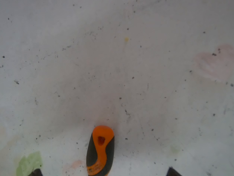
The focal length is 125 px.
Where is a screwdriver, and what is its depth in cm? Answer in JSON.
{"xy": [100, 165], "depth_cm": 11.1}
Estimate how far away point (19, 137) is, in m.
0.141
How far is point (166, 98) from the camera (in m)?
0.122
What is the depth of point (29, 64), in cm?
13.4
